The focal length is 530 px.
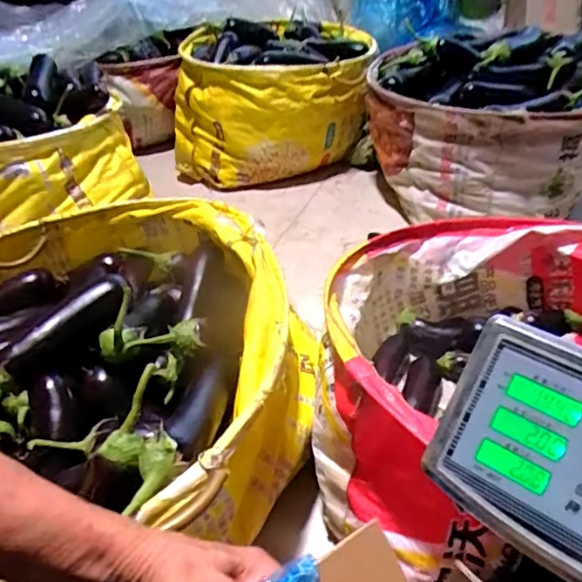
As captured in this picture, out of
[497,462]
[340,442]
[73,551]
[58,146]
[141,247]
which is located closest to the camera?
[73,551]

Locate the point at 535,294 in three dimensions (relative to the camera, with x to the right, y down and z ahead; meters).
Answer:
(0.445, 0.006, 0.959)

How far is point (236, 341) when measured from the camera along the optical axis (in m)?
0.659

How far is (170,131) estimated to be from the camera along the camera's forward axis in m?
1.702

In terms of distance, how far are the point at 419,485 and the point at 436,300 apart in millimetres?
435

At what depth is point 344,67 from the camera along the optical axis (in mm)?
1264

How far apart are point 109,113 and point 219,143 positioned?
0.948 ft

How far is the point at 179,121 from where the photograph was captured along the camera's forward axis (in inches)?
53.76

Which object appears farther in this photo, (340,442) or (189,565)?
(340,442)

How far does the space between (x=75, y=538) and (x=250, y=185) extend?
3.914 ft

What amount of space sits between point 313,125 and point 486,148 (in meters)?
0.436

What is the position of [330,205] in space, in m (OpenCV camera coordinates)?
(0.103, -0.222, 1.363)

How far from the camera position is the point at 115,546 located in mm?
315

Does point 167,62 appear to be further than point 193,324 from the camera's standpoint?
Yes

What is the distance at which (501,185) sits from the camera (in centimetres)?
106.2

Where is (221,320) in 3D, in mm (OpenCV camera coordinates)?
(-90, 38, 687)

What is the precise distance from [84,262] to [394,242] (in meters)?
0.525

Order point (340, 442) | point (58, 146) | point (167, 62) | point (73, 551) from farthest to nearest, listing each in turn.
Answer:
point (167, 62), point (58, 146), point (340, 442), point (73, 551)

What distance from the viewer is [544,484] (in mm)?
414

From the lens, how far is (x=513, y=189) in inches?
42.09

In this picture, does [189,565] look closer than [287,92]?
Yes

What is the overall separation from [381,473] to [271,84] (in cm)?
89.2

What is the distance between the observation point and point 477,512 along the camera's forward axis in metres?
0.437
